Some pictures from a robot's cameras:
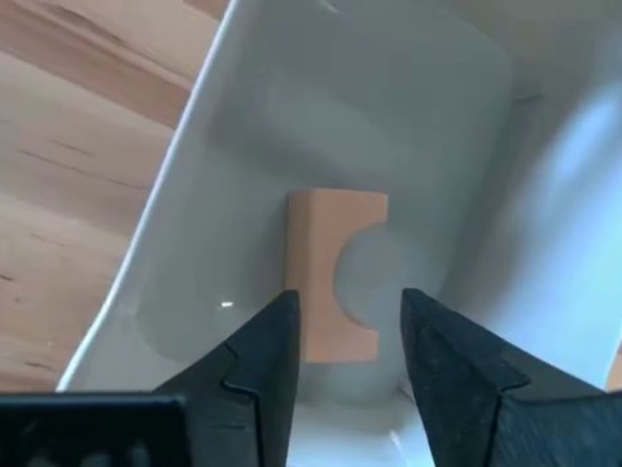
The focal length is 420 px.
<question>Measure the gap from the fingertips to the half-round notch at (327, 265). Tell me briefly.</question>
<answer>It's 4.5 cm.</answer>
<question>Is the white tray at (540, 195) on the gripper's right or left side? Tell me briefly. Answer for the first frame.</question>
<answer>My answer: right.</answer>
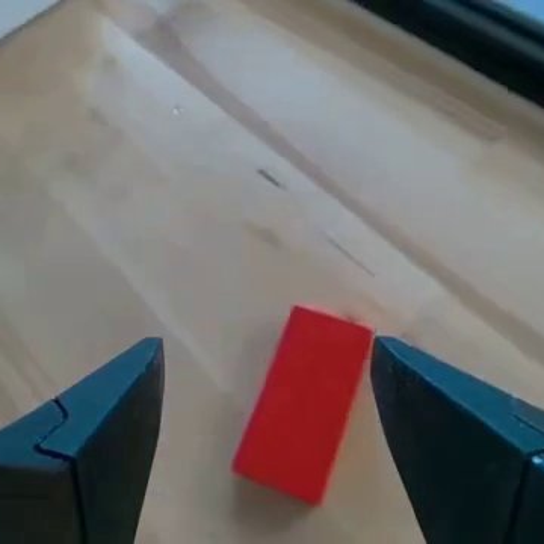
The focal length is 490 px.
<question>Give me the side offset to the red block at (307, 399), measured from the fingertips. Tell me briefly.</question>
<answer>I'd say 1.6 cm right.</answer>
